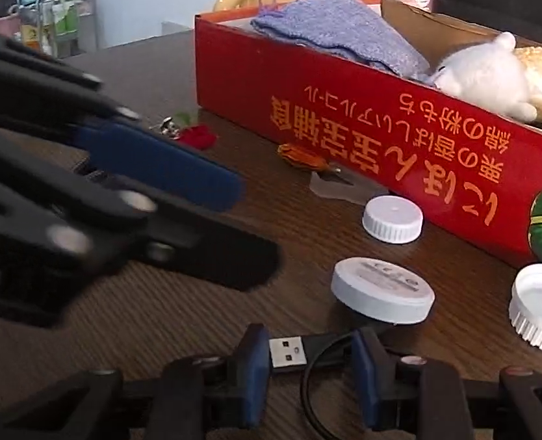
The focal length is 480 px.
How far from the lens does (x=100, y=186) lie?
9.8 cm

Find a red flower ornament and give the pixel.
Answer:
[194,134]

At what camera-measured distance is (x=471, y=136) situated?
20.1 cm

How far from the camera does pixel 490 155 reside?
19.8 cm

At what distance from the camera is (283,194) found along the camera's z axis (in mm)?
263

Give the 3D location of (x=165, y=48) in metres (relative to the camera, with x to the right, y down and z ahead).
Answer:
(-0.122, -0.194, 0.519)

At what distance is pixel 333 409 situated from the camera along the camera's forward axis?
0.154 meters

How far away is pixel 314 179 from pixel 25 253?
20.4 cm

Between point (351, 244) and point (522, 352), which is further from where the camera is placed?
point (351, 244)

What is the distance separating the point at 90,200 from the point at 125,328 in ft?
0.341

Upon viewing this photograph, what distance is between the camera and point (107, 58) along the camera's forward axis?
497 millimetres

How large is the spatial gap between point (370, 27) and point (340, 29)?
46mm

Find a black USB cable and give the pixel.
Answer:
(290,349)

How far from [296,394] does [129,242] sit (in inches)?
3.52

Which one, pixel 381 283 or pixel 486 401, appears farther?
pixel 381 283

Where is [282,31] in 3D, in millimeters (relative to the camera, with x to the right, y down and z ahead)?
(5, -105, 257)

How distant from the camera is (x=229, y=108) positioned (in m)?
0.335

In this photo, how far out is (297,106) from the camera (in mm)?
280

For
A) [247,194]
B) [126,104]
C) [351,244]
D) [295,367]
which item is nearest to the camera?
[295,367]
